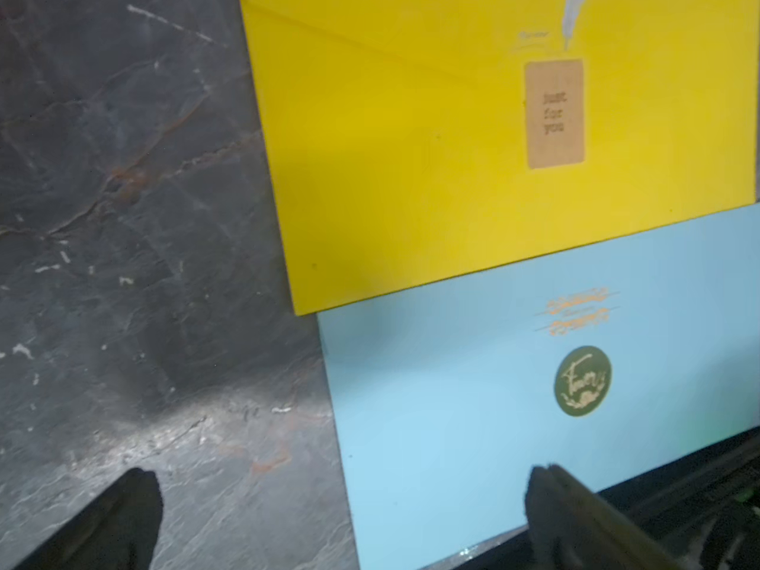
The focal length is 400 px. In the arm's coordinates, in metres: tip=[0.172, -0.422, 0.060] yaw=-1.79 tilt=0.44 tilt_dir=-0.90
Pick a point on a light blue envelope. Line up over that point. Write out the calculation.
Light blue envelope: at (584, 359)
Spot straight below the gripper: (301, 388)
Gap right in the image ~ 0.125 m
Gap up in the image ~ -0.003 m
Image right, in the arm's axes = (cos(yaw), sin(yaw)) = (cos(-1.79), sin(-1.79)) = (-0.217, -0.976)
Image up, in the arm's axes = (-sin(yaw), cos(yaw)) = (0.976, -0.217)
Move = gap right * image right + gap up * image up = 0.125 * (-0.217, -0.976) + (-0.003) * (0.976, -0.217) = (-0.030, -0.121) m
Target = tip + move = (0.172, -0.422) + (-0.030, -0.121) = (0.142, -0.543) m
Length of the move = sqrt((-0.030)**2 + (-0.121)**2) = 0.125 m
Lined up to begin with (within 0.02 m)? 0.125 >= 0.02, so no
